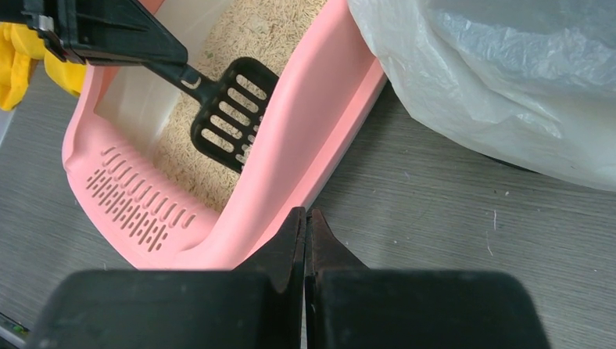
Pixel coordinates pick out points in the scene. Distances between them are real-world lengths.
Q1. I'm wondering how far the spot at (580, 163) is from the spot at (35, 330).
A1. Straight line: 188 mm.

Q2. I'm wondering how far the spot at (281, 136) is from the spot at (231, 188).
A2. Straight line: 157 mm.

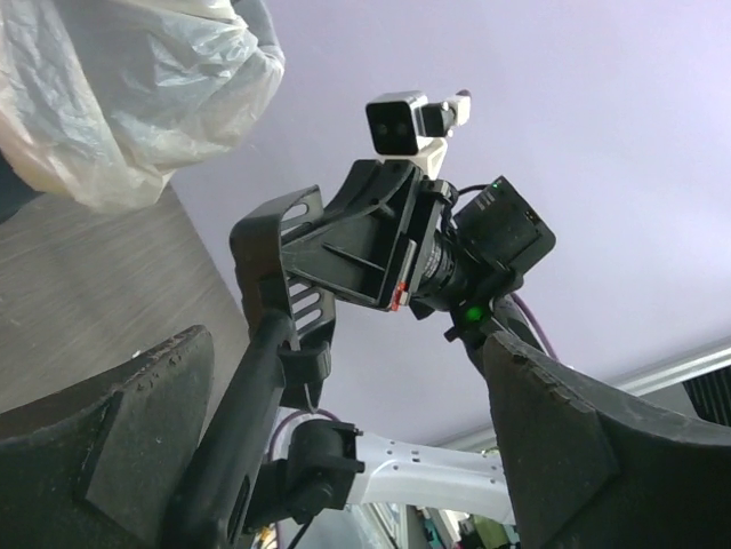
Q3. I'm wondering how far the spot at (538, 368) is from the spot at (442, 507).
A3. Straight line: 483 mm.

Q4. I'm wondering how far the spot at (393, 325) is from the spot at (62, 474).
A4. Straight line: 760 mm.

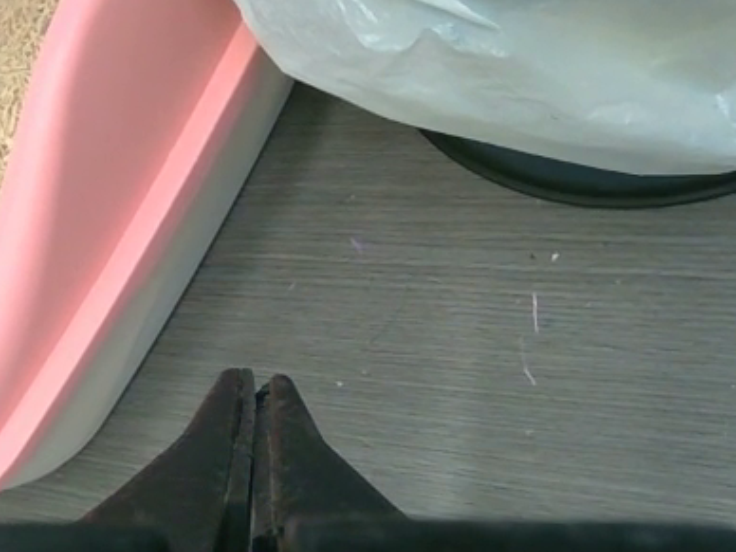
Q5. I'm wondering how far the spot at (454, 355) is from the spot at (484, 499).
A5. Straight line: 59 mm.

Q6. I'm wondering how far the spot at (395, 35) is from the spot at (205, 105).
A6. Straight line: 125 mm.

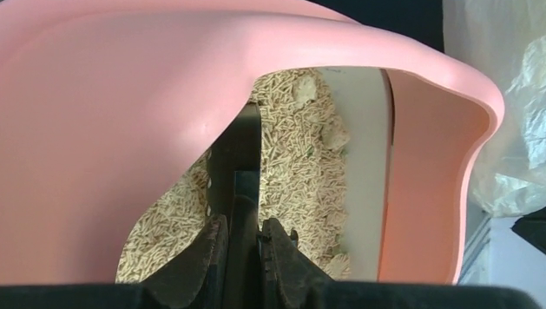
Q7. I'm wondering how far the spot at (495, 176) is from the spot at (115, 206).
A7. Straight line: 226 mm.

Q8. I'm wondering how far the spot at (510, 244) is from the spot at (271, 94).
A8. Straight line: 787 mm.

